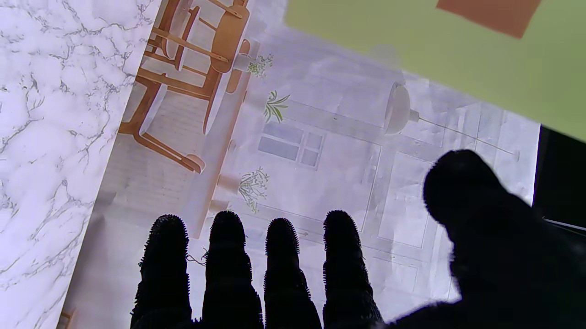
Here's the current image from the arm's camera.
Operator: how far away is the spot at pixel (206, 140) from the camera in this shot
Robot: The spot at pixel (206, 140) has a depth from the camera of 573 mm.
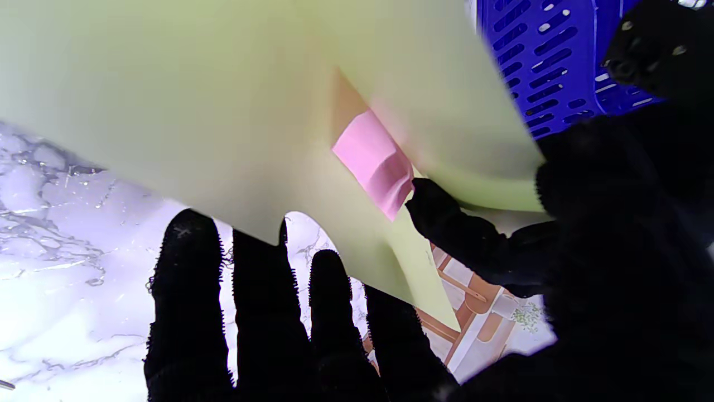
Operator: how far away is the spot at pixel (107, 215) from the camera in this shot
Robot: The spot at pixel (107, 215) has a depth from the camera of 151 mm.
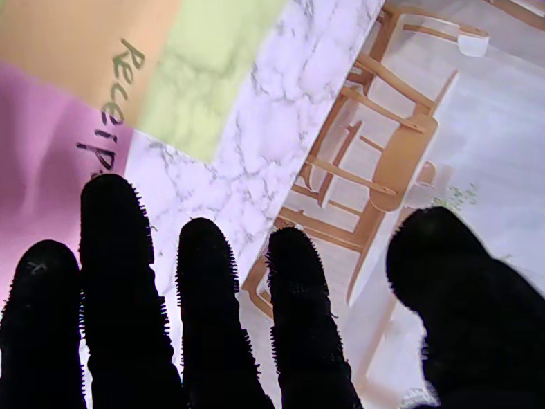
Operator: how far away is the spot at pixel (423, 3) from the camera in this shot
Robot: The spot at pixel (423, 3) has a depth from the camera of 709 mm.
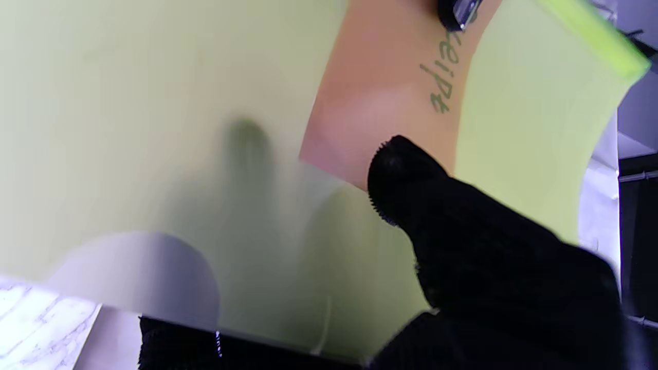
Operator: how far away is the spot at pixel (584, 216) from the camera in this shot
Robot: The spot at pixel (584, 216) has a depth from the camera of 711 mm.
